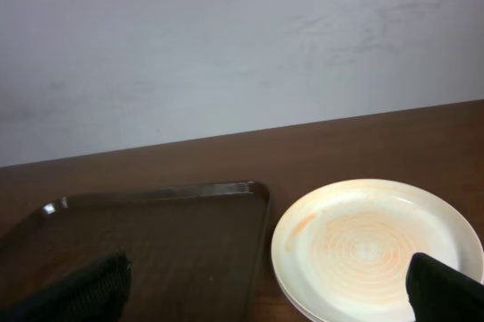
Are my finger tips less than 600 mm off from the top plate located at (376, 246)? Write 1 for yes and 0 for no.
1
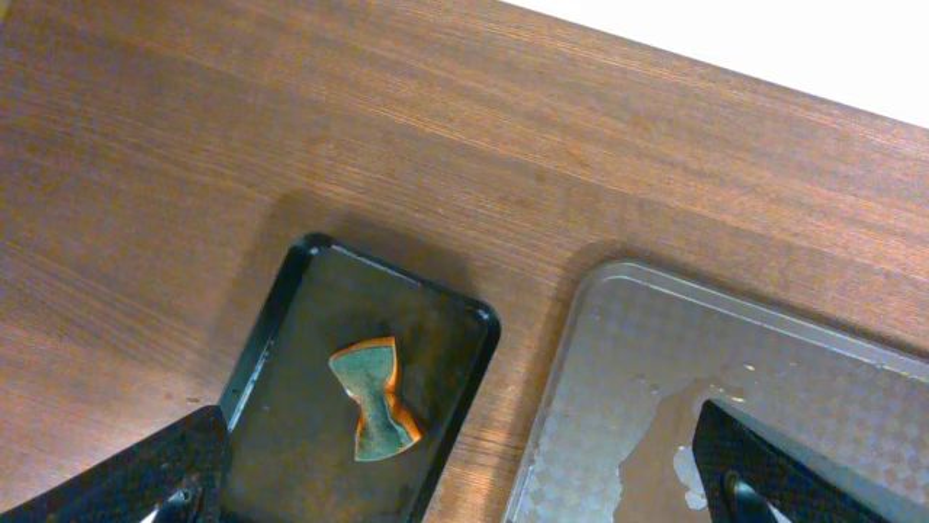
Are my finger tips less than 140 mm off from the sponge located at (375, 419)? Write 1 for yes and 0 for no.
0
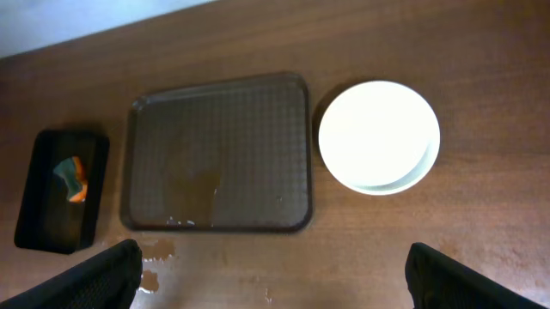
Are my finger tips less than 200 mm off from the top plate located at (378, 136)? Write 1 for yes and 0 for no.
0
